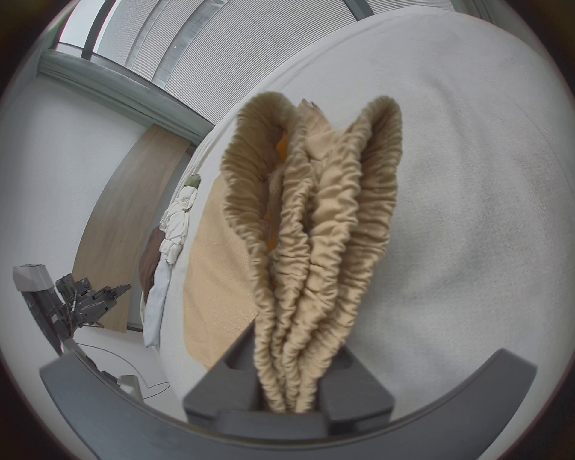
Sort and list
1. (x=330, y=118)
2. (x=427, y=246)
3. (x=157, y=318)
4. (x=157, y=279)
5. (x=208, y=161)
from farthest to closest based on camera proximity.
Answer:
(x=208, y=161) > (x=157, y=279) > (x=157, y=318) > (x=330, y=118) > (x=427, y=246)

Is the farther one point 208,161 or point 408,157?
point 208,161

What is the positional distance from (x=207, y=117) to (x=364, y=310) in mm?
1536

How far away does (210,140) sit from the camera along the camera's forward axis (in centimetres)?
73.1

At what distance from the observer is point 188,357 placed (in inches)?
6.91

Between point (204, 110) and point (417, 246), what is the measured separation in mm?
1521

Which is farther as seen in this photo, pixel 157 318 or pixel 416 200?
pixel 157 318

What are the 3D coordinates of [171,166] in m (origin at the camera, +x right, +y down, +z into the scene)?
(-0.889, -0.497, 0.981)

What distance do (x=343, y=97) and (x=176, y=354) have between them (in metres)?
0.480

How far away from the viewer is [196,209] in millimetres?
370

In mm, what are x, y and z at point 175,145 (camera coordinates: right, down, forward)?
(-925, -710, 1024)

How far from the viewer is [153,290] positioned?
1.278ft

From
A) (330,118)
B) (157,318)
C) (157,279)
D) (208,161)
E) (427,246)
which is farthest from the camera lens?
(208,161)

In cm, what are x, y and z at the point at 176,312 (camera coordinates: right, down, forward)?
(-23.0, 17.0, 26.0)

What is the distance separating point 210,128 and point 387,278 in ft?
4.865

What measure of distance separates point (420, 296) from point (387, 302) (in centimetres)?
1.7

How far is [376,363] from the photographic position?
5.5 centimetres

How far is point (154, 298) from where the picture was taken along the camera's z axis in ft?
1.210

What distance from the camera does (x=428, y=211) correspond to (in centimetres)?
6.2

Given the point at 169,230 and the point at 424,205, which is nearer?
the point at 424,205

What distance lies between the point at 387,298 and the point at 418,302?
0.049 feet

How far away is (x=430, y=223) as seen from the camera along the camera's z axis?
60 mm

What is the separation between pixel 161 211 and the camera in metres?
0.901
